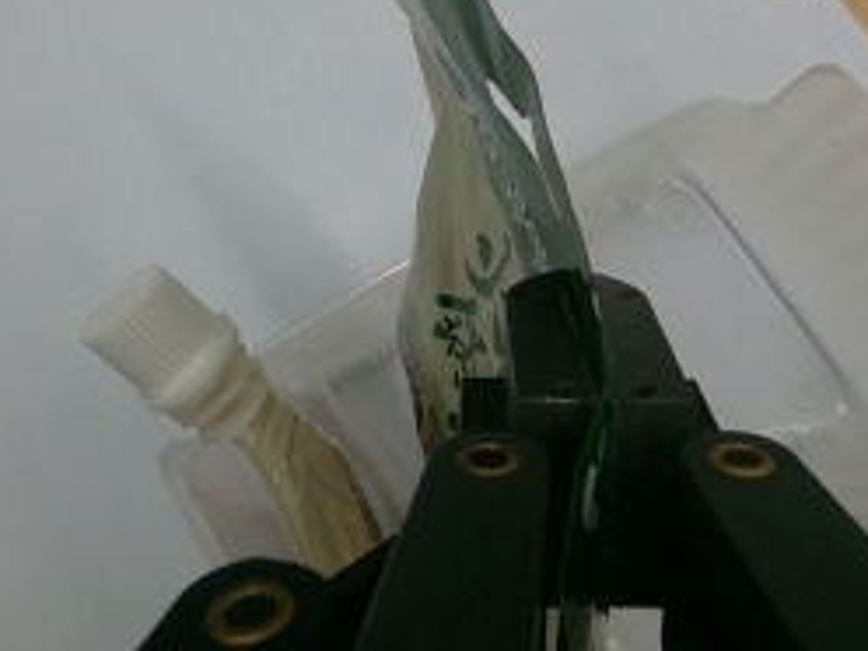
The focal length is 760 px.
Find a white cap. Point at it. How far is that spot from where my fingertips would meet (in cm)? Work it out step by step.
Where the fingertips would meet: pixel (562, 330), depth: about 11.2 cm
White cap: pixel (166, 344), depth: about 11.7 cm
Ahead = object depth - fingertip depth = 11.7 - 11.2 = 0.5 cm
Right of the fingertips: about -6.1 cm
Down from the fingertips: about 0.2 cm
Distance = sqrt(ahead^2 + right^2 + down^2) = sqrt(0.5^2 + (-6.1)^2 + 0.2^2) = 6.1 cm
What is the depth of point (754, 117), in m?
0.278
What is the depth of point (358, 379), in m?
0.279
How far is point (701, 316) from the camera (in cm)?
30.8
